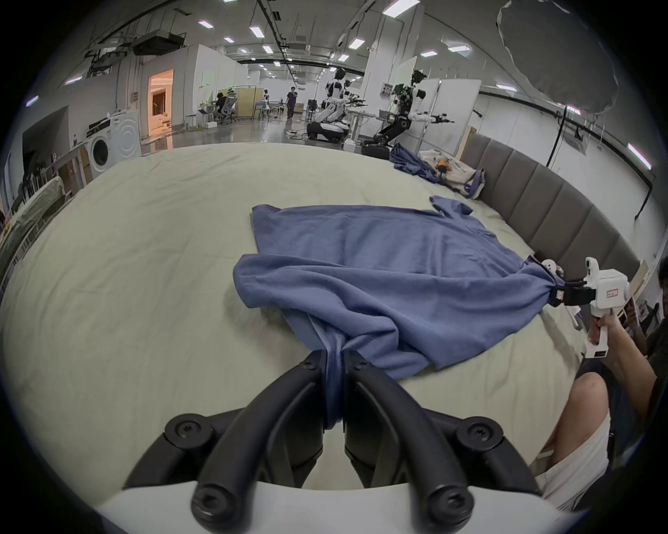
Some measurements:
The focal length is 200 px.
What's farther from the viewpoint: the spot at 320,143 or the spot at 474,355?
A. the spot at 474,355
B. the spot at 320,143
B
Which object has the greater depth, the spot at 483,288 or the spot at 368,164?
A. the spot at 483,288
B. the spot at 368,164
B
Of the spot at 303,266 and the spot at 367,189, which lies nearer to the camera?
A. the spot at 367,189
B. the spot at 303,266
B
Please determine how far apart the spot at 367,189 and the spot at 483,288 are.
A. 628 millimeters
B. 367 millimeters
B
Where along the depth axis is the spot at 367,296, counting from the camera?
A. 175 millimeters
B. 499 millimeters
C. 296 millimeters
D. 104 millimeters
A
